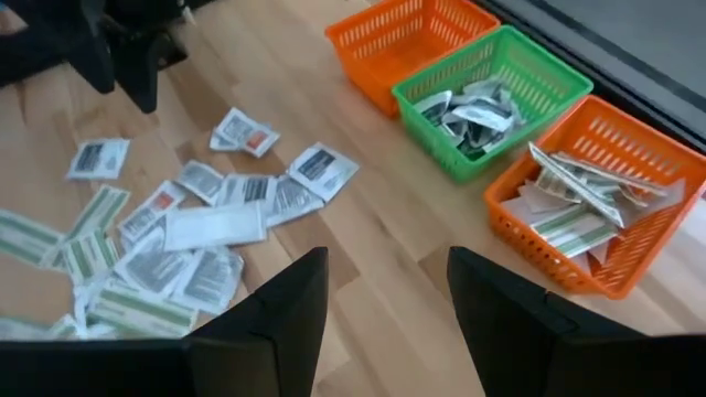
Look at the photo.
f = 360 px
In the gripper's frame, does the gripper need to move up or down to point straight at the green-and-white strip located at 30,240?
down
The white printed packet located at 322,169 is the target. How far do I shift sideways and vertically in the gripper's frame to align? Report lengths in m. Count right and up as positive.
-0.047, -0.043
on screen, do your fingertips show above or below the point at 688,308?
above
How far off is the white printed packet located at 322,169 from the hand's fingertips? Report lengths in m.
0.255
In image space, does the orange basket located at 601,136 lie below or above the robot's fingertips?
above
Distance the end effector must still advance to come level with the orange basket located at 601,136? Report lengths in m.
0.224
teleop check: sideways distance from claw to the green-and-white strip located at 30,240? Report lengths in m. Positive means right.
-0.322
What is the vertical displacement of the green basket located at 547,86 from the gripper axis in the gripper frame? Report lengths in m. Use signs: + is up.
0.036
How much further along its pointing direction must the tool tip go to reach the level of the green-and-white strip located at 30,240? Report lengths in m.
0.202
